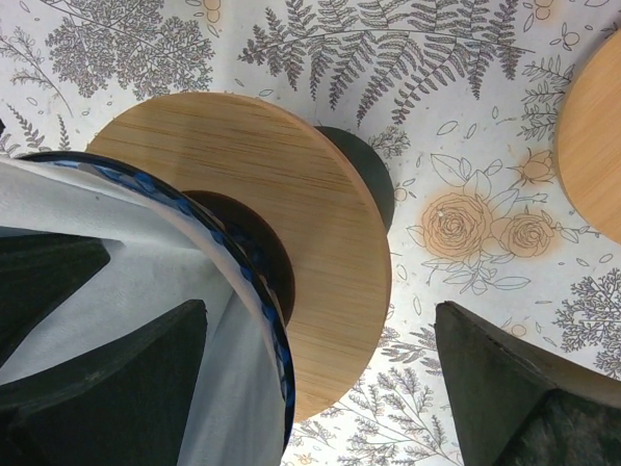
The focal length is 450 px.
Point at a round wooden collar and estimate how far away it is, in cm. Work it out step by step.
Location: (218, 143)
Opposite edges: (172, 96), (371, 353)
Apparent size = sqrt((371 - 172)^2 + (353 - 96)^2) = 325 px
Real size ≈ 10.1 cm
Distance from the camera = focal length * real size / apparent size = 450 * 10.1 / 325 = 14.0 cm
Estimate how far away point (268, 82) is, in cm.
26.9
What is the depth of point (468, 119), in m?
0.249
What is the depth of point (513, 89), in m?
0.239
